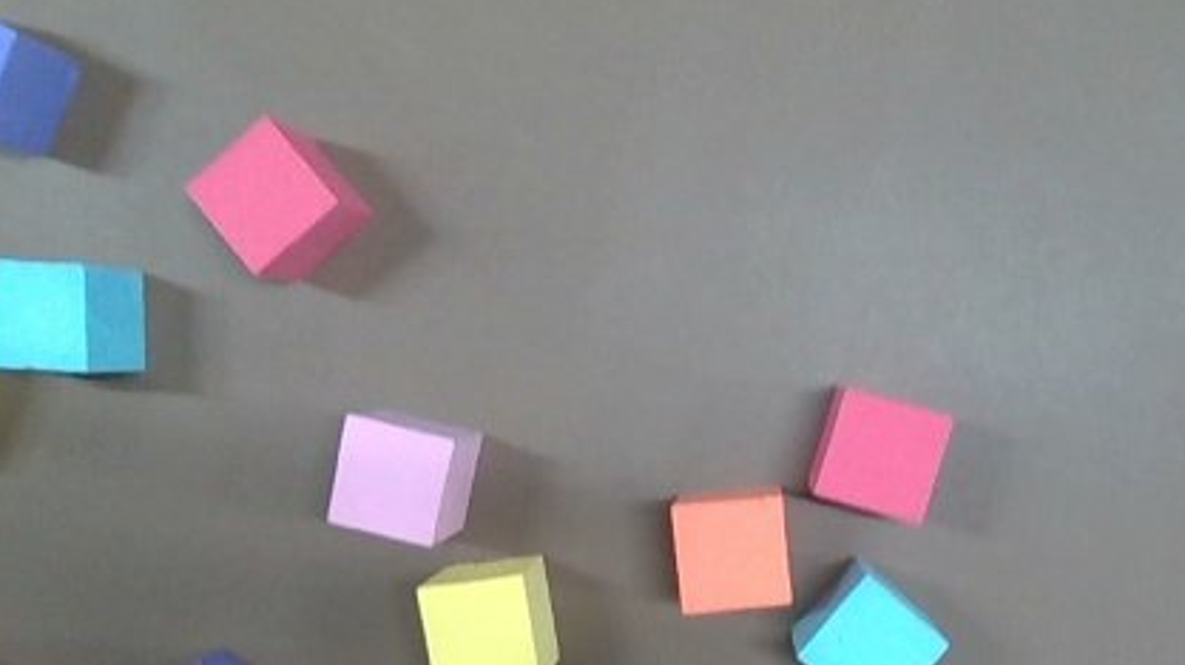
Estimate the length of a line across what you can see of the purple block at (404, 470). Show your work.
Real size ≈ 6.4 cm
Opposite edges: (391, 536), (415, 419)
Size in the image = √((415 − 391)² + (536 − 419)²) = 119 px
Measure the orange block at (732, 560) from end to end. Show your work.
Real size ≈ 6.0 cm
Opposite edges: (726, 496), (737, 609)
Size in the image = √((737 − 726)² + (609 − 496)²) = 114 px
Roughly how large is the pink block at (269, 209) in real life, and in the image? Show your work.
Real size ≈ 7.1 cm
Opposite edges: (231, 244), (329, 157)
Size in the image = √((329 − 231)² + (244 − 157)²) = 131 px
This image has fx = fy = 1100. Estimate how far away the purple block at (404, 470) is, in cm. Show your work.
Distance = focal length × real size / size in the image = 1100 × 6.4 / 119 = 59.2 cm
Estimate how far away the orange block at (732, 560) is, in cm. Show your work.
Distance = focal length × real size / size in the image = 1100 × 6.0 / 114 = 57.9 cm
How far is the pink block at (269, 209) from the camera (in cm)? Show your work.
Distance = focal length × real size / size in the image = 1100 × 7.1 / 131 = 59.6 cm
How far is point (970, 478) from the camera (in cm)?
63.6
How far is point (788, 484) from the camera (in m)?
0.642
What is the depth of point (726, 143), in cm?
62.2
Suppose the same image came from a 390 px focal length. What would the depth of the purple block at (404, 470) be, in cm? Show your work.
Distance = focal length × real size / size in the image = 390 × 6.4 / 119 = 21.0 cm
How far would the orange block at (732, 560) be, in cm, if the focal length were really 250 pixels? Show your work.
Distance = focal length × real size / size in the image = 250 × 6.0 / 114 = 13.2 cm
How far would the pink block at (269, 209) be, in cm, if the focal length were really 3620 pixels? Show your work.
Distance = focal length × real size / size in the image = 3620 × 7.1 / 131 = 196.2 cm
